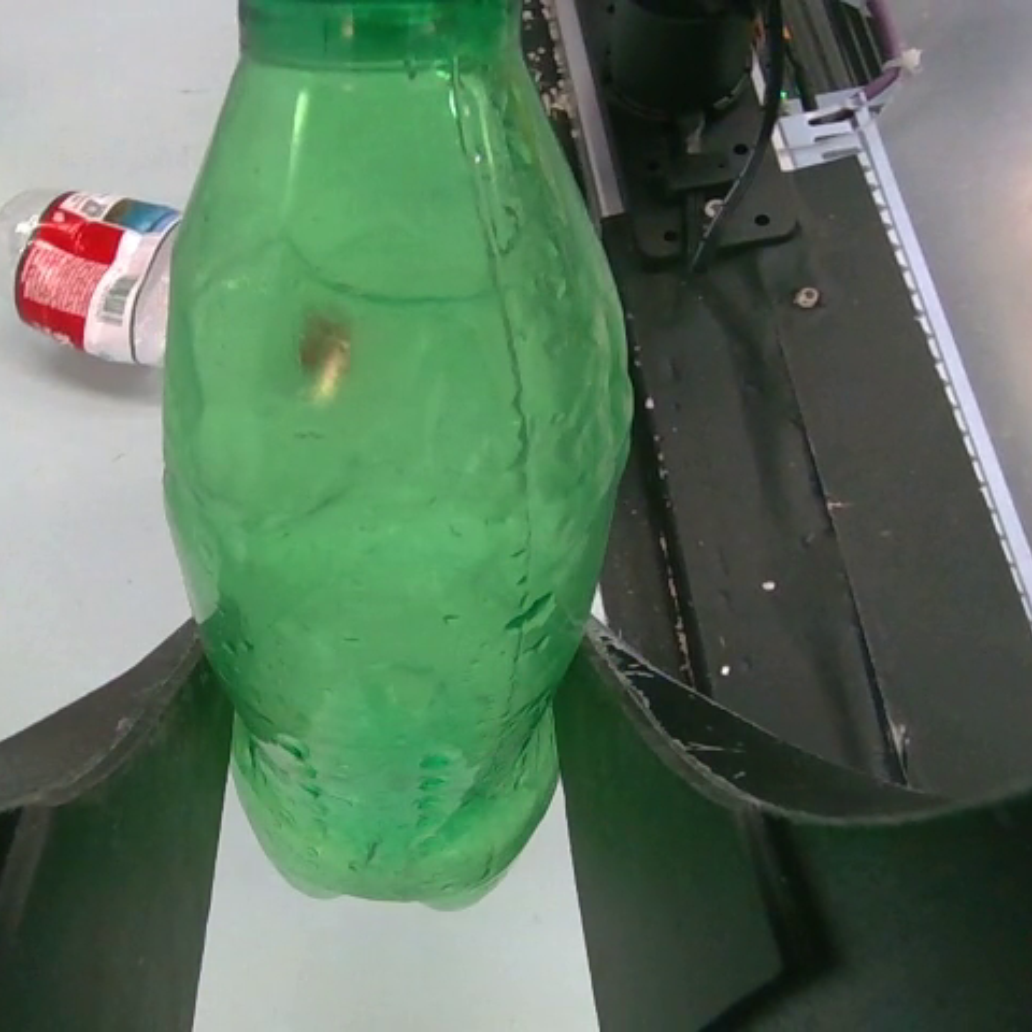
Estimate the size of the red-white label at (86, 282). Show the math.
Actual span ≈ 7.3 cm
Opposite edges: (70, 343), (110, 196)
Span in pixels = sqrt((110 - 70)^2 + (343 - 196)^2) = 152 px
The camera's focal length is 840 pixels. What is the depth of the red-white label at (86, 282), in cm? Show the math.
Distance = focal length * actual span / span in pixels = 840 * 7.3 / 152 = 40.3 cm
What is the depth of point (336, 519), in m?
0.090
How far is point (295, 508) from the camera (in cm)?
9.0
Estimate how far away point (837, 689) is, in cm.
31.1
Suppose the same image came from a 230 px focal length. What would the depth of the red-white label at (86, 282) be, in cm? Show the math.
Distance = focal length * actual span / span in pixels = 230 * 7.3 / 152 = 11.0 cm
